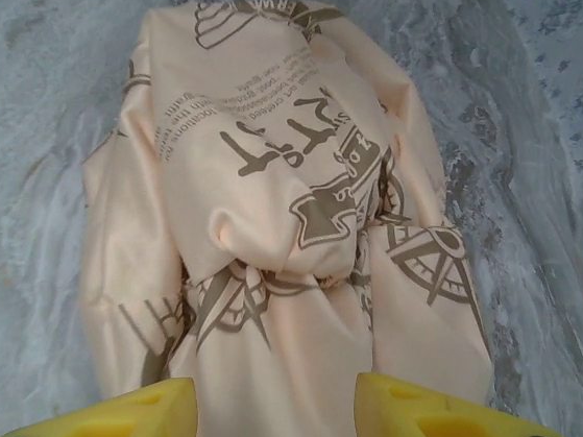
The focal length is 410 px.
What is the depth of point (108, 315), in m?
0.171
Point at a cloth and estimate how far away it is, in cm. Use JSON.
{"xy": [274, 253], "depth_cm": 15.1}
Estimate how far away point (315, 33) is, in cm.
24.9
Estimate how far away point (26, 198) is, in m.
0.216
